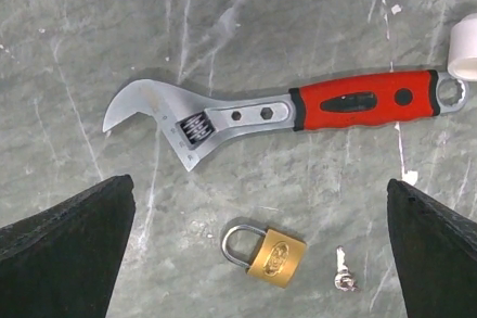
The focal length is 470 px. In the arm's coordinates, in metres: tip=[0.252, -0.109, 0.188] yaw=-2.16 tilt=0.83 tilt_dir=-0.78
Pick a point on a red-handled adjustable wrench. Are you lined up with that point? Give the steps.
Red-handled adjustable wrench: pixel (374, 99)
Going straight down, the gripper lands at: (215, 140)
Gap right in the picture ≈ 0.108 m
Gap up in the picture ≈ 0.029 m
Picture right, in the arm's axes = (cos(yaw), sin(yaw)) = (cos(-2.16), sin(-2.16)) = (-0.556, -0.831)
Picture up, in the arm's axes = (-sin(yaw), cos(yaw)) = (0.831, -0.556)
Move = gap right × picture right + gap up × picture up = 0.108 × (-0.556, -0.831) + 0.029 × (0.831, -0.556) = (-0.036, -0.106) m
Goal = tip + move = (0.252, -0.109) + (-0.036, -0.106) = (0.216, -0.215) m
Distance to move = √((-0.036)² + (-0.106)²) = 0.112 m
Lined up (within 0.02 m)? 0.112 ≥ 0.02, so no
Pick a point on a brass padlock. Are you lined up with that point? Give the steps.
Brass padlock: pixel (279, 255)
Going straight down, the gripper lands at: (215, 140)
Gap right in the picture ≈ 0.046 m
Gap up in the picture ≈ -0.083 m
Picture right, in the arm's axes = (cos(yaw), sin(yaw)) = (cos(-2.16), sin(-2.16)) = (-0.556, -0.831)
Picture up, in the arm's axes = (-sin(yaw), cos(yaw)) = (0.831, -0.556)
Move = gap right × picture right + gap up × picture up = 0.046 × (-0.556, -0.831) + (-0.083) × (0.831, -0.556) = (-0.095, 0.008) m
Goal = tip + move = (0.252, -0.109) + (-0.095, 0.008) = (0.157, -0.101) m
Distance to move = √((-0.095)² + 0.008²) = 0.095 m
Lined up (within 0.02 m)? 0.095 ≥ 0.02, so no
